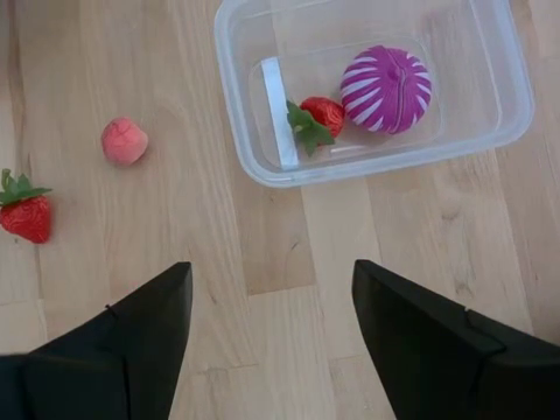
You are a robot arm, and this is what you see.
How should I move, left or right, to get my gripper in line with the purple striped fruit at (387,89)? Right for the purple striped fruit at (387,89).
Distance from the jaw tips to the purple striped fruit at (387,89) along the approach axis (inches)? About 5.6 inches along the axis.
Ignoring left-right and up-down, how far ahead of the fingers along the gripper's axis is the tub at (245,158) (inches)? Still 4.6 inches.
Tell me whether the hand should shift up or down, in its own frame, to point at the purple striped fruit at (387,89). You'd move up.
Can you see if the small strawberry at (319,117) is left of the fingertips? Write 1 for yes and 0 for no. 0
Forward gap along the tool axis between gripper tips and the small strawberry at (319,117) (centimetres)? 15.0 centimetres forward.
